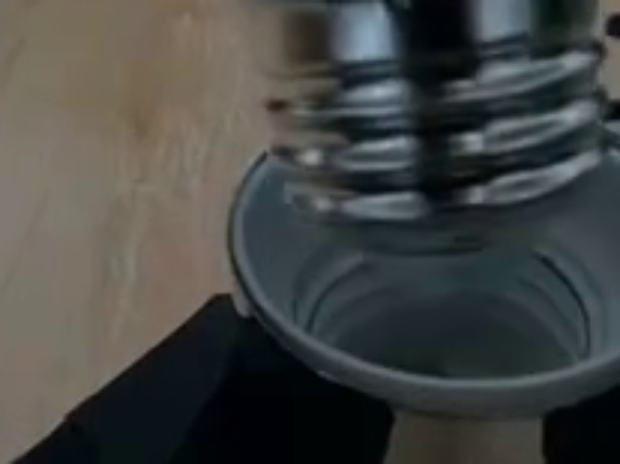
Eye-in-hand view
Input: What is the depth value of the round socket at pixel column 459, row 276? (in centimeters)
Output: 8.3 centimeters
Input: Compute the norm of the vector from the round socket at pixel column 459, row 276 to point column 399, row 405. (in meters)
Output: 0.012 meters
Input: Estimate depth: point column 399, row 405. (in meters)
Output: 0.080 meters
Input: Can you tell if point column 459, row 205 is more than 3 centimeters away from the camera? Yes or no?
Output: Yes
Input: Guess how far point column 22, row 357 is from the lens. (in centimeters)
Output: 18.3 centimeters
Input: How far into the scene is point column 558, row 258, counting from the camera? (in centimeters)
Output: 8.5 centimeters
